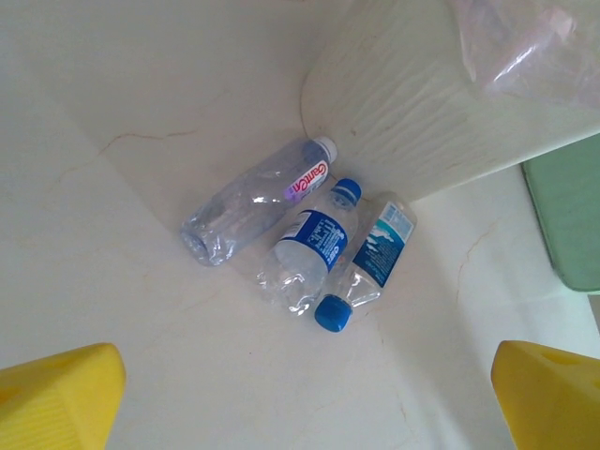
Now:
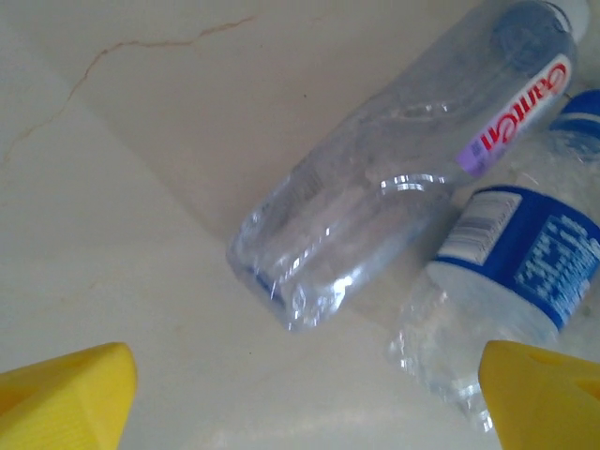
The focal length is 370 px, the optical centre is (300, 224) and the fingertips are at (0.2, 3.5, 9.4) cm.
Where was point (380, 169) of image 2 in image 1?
[252, 193]
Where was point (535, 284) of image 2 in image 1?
[314, 243]
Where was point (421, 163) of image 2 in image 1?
[268, 193]
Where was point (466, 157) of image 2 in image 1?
[287, 193]
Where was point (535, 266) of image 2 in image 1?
[315, 236]
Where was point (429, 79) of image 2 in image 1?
[273, 163]
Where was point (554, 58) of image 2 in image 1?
[320, 161]
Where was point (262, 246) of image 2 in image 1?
[198, 224]
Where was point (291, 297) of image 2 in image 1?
[211, 241]
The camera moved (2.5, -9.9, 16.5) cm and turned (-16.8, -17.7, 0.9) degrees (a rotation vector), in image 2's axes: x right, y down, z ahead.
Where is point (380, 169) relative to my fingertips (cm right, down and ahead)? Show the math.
In image 1: (252, 193)
Lens distortion: small
Without the rotation = (252, 193) rotated by (16.8, 17.7, -0.9) degrees = (367, 76)
Parallax in y = 76 - 169 = -93 px
Pixels from centre = 76 - 224 = -148 px
Depth = (focal length * move down - pixels from centre * move ahead) / parallax = (370 * (-9.9) - (-148) * 16.5) / (-93) = (-3663 - (-2442)) / (-93) = -1221 / (-93) = 13.1 cm
Right of the camera = (x - centre x) * depth / focal length = (380 - 300) * 13.1 / 370 = 2.8 cm
Down from the camera = (y - centre y) * depth / focal length = (169 - 224) * 13.1 / 370 = -1.9 cm
From the fingertips = (right, down, depth) - fingertips = (2.8, -1.9, 13.1) - (0.2, 3.5, 9.4) = (2.6, -5.4, 3.7) cm
Between the fingers? no
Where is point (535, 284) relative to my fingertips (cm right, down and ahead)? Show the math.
In image 1: (314, 243)
Lens distortion: small
Without the rotation = (314, 243) rotated by (16.8, 17.7, -0.9) degrees = (436, 128)
Parallax in y = 128 - 284 = -156 px
Pixels from centre = 128 - 224 = -96 px
Depth = (focal length * move down - pixels from centre * move ahead) / parallax = (370 * (-9.9) - (-96) * 16.5) / (-156) = (-3663 - (-1584)) / (-156) = -2079 / (-156) = 13.3 cm
Right of the camera ≈ 8.6 cm
Down from the camera ≈ 2.2 cm
From the fingertips = (right, down, depth) - fingertips = (8.6, 2.2, 13.3) - (0.2, 3.5, 9.4) = (8.4, -1.3, 3.9) cm
Between the fingers? no
